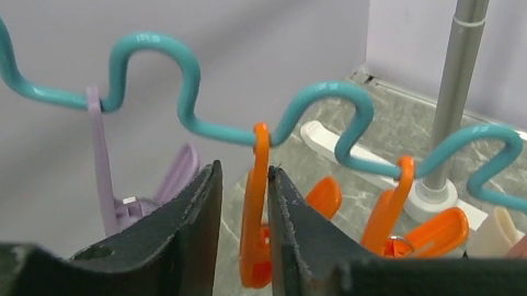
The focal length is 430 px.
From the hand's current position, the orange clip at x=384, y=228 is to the right.
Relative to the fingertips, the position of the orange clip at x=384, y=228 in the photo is lower.
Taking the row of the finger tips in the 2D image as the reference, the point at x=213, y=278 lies below it.
